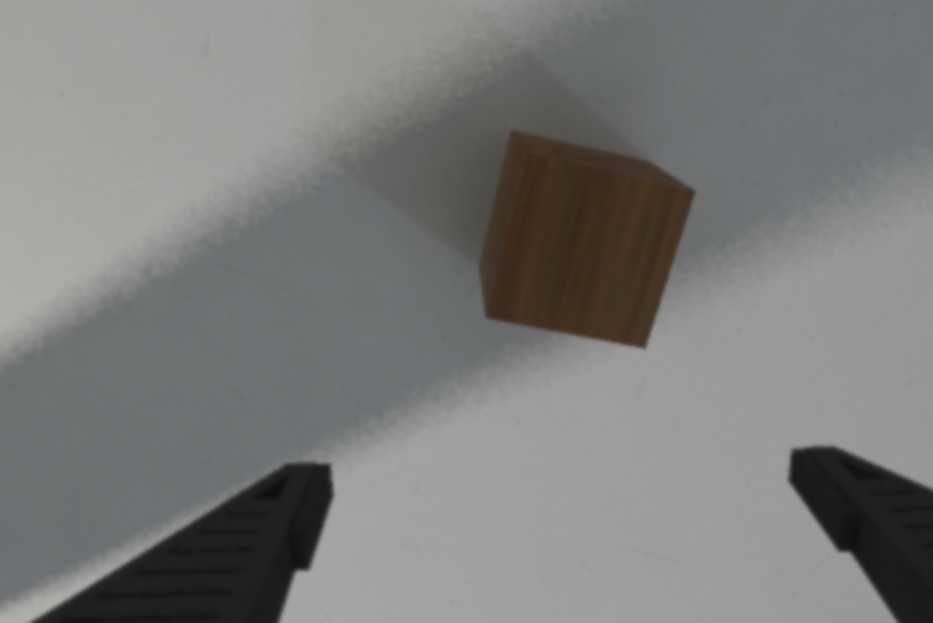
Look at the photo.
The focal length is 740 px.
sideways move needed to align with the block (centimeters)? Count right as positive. +1.1
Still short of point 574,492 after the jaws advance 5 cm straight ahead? Yes.
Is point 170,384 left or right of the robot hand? left
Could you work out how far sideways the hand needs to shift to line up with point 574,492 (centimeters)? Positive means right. +1.8
